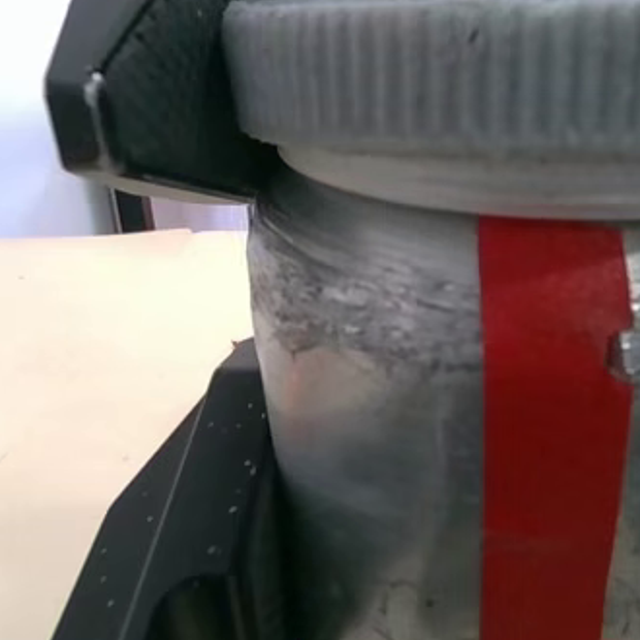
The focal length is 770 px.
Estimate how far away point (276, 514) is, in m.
0.066
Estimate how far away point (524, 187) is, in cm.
5.3
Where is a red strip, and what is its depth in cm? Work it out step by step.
Location: (557, 305)
Edge pixels: (484, 489), (620, 491)
Size in the image = sqrt((620 - 484)^2 + (491 - 489)^2) = 136 px
Physical size: about 1.0 cm
Depth = focal length * physical size / size in the image = 770 * 1.0 / 136 = 5.7 cm
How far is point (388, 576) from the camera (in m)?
0.062
